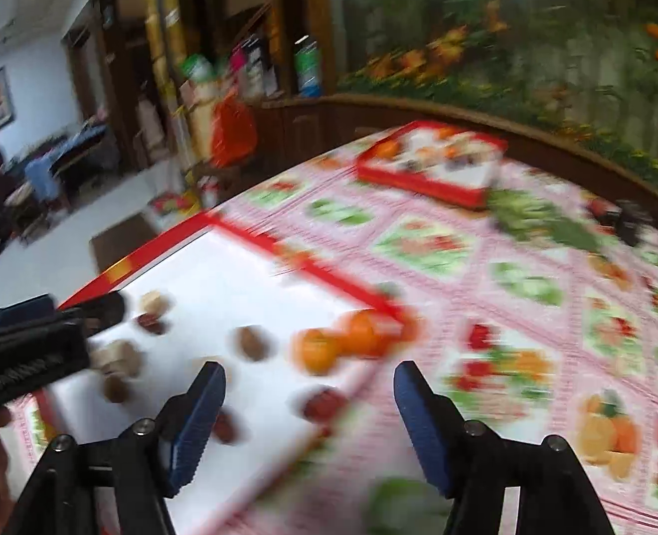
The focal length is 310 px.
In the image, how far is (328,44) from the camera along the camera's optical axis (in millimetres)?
1094

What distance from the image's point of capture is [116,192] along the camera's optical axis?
8.178ft

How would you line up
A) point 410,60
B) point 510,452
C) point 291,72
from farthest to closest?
point 291,72 > point 410,60 > point 510,452

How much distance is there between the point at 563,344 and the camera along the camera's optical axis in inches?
7.73

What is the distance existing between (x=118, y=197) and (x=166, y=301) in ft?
9.528

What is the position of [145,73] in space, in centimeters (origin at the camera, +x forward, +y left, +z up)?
(260.4, 208.2, 235.8)

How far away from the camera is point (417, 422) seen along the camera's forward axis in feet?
0.278

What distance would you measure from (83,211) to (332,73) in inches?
105.69

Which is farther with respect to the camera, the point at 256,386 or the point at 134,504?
the point at 256,386

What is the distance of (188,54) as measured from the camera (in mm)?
1377

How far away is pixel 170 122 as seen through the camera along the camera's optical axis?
168.9cm

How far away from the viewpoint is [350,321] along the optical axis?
0.642ft

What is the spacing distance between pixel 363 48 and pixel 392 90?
24.7 cm

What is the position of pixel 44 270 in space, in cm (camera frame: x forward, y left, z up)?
(158.4, 214.6, 2.8)

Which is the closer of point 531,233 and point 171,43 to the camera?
point 531,233

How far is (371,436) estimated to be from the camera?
162 millimetres

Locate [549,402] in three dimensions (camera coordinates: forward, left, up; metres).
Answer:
(0.162, -0.160, -0.092)

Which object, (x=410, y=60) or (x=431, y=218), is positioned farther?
(x=410, y=60)

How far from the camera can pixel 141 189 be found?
2419 millimetres

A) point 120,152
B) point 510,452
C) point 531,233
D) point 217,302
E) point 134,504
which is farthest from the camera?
point 120,152

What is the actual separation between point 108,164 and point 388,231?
380.5cm

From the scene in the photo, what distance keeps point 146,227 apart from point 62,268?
4.766 feet

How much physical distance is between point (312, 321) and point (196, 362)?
0.092 m
